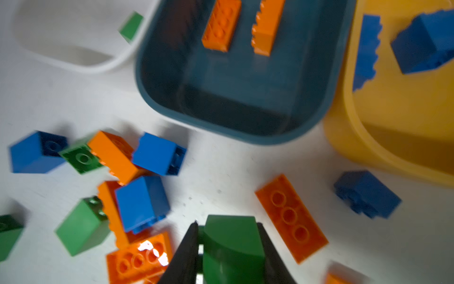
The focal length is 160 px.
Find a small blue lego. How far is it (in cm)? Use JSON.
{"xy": [372, 199], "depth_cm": 12.7}
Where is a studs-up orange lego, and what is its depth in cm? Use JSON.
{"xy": [301, 235], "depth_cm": 13.8}
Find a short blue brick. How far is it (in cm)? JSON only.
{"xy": [158, 155], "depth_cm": 15.7}
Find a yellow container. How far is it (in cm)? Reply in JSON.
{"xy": [388, 125], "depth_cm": 16.1}
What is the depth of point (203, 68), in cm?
20.1
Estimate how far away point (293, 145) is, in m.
0.172
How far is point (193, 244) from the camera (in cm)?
7.6
